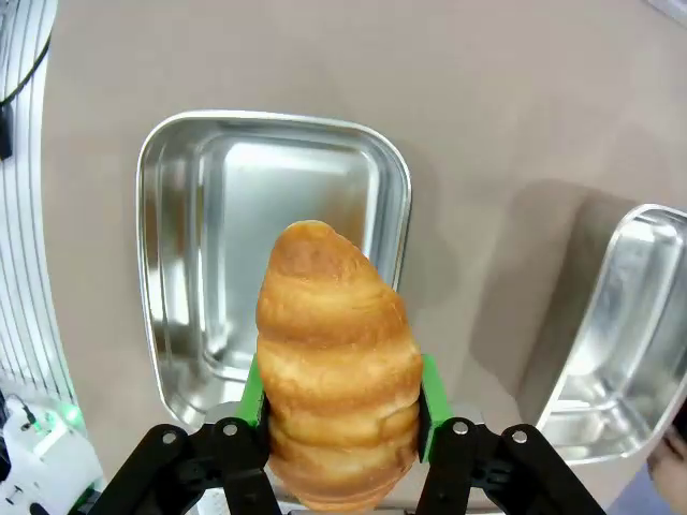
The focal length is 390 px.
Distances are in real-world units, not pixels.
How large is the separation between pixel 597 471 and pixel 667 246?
9.48 inches

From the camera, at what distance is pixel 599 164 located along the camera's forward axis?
0.662 feet

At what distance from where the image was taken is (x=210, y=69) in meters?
0.20

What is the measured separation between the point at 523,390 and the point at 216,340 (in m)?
0.22

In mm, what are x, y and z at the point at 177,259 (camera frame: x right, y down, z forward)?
(-96, -3, 211)

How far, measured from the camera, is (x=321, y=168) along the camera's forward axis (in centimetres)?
21.1

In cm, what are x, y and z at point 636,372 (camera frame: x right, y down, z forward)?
(23.6, 8.7, 24.2)

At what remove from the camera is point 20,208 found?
374mm

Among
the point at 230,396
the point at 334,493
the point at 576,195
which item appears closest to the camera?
the point at 334,493

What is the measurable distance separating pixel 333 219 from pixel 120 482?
0.17 m

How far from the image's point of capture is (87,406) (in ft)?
0.97

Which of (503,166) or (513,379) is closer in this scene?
(503,166)

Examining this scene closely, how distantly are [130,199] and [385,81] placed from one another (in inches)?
6.86

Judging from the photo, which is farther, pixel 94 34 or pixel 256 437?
pixel 94 34

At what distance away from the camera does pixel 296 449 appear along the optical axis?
10.6cm

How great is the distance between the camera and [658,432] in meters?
0.28

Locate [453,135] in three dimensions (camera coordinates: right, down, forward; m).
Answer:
(0.061, -0.072, 0.204)

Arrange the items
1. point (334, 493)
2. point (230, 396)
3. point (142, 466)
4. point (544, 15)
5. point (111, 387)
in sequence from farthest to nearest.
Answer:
point (111, 387) → point (230, 396) → point (544, 15) → point (334, 493) → point (142, 466)

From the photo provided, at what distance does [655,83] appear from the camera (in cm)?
17.8

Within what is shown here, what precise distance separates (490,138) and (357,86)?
3.15 inches

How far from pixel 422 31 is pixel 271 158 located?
11.2 cm

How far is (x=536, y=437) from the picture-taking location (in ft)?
0.30
